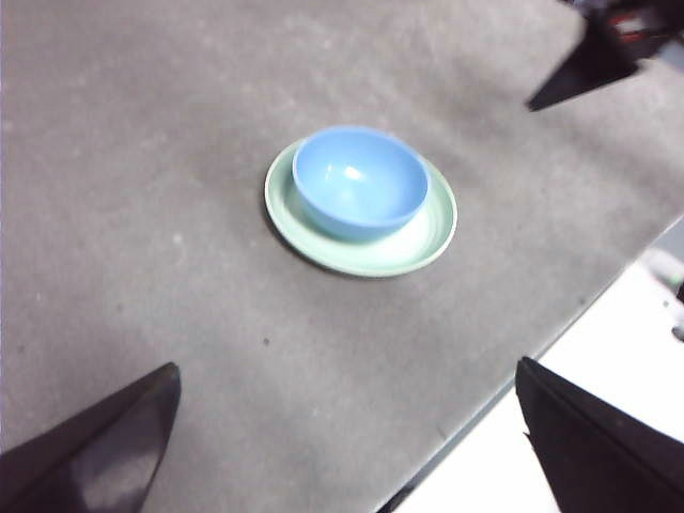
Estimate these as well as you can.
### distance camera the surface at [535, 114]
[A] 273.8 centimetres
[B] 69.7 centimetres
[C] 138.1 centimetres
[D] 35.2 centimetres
B

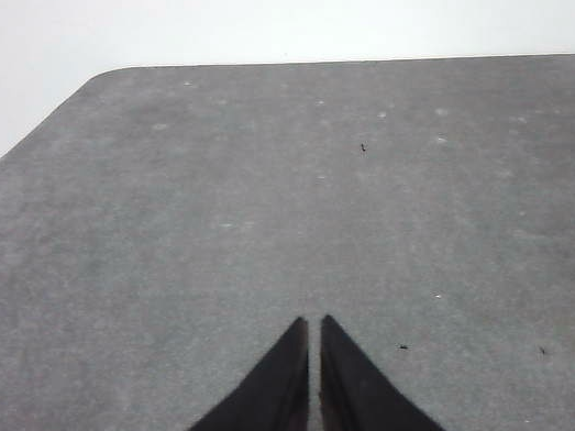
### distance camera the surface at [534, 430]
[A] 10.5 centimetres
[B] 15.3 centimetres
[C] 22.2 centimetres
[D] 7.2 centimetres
C

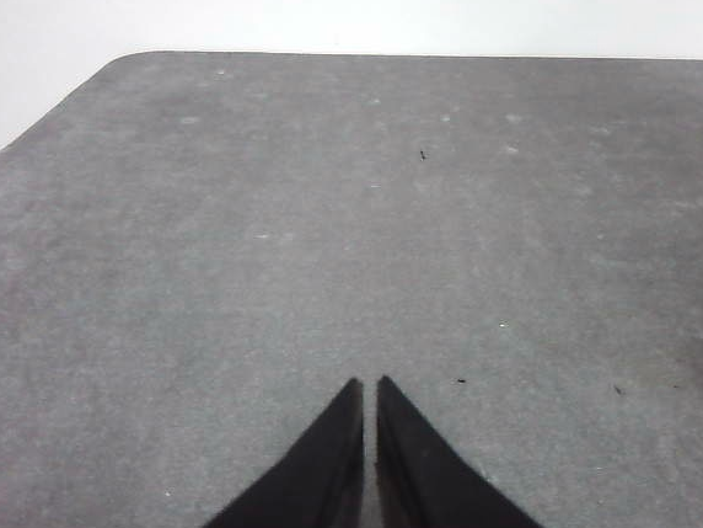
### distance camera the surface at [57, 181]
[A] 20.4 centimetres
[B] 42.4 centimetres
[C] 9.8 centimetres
B

